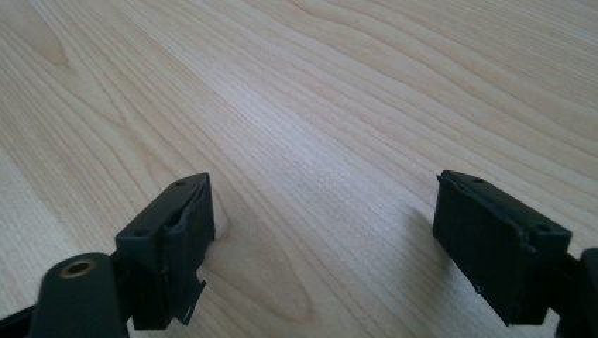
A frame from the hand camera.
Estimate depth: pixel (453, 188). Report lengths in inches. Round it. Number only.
3
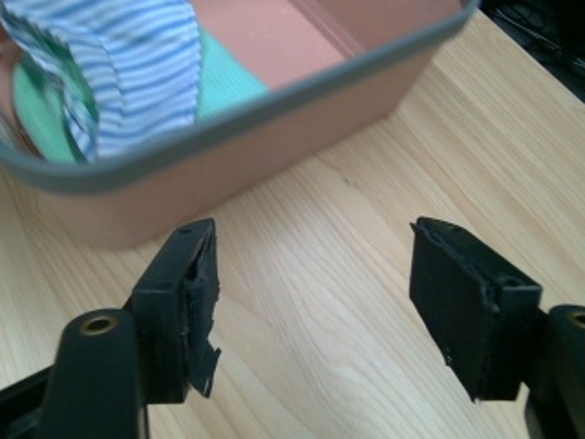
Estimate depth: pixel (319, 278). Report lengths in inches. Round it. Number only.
9
